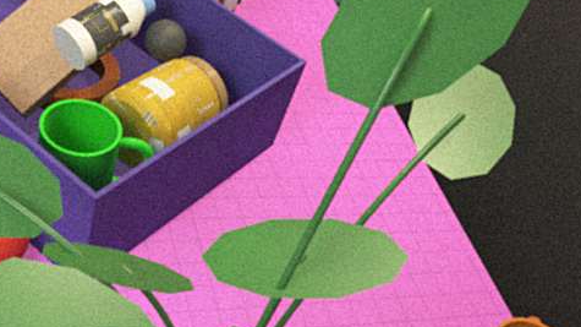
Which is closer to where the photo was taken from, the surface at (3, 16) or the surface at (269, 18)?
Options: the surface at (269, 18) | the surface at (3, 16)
the surface at (3, 16)
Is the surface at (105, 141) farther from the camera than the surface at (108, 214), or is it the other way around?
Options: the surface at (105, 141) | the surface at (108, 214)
the surface at (105, 141)
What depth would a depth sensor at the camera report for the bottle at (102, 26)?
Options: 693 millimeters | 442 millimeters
693 millimeters
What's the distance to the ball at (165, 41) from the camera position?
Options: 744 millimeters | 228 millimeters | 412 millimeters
744 millimeters
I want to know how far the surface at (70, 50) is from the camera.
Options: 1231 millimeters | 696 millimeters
696 millimeters
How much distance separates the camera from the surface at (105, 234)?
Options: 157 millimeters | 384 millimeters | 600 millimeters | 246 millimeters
600 millimeters
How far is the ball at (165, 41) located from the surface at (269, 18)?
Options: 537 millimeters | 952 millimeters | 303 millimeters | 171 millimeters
303 millimeters
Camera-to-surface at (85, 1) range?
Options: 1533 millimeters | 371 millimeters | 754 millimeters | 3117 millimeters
754 millimeters
